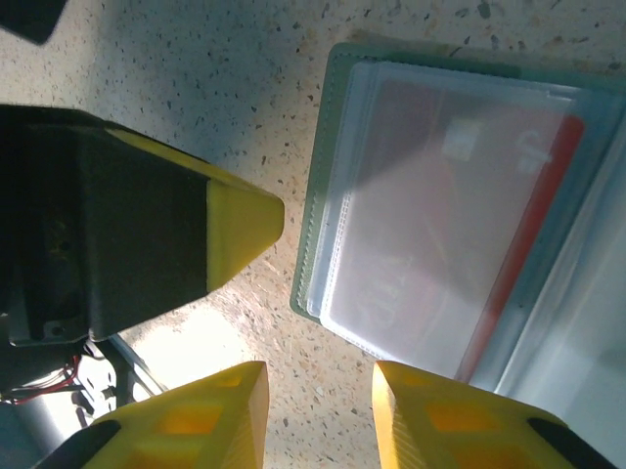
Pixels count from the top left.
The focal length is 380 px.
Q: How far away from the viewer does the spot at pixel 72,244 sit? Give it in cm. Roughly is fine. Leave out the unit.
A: 10
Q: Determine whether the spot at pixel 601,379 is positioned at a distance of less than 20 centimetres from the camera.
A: yes
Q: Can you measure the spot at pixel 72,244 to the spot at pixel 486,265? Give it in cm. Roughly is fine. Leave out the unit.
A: 11
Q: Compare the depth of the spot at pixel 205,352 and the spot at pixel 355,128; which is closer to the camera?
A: spot at pixel 355,128
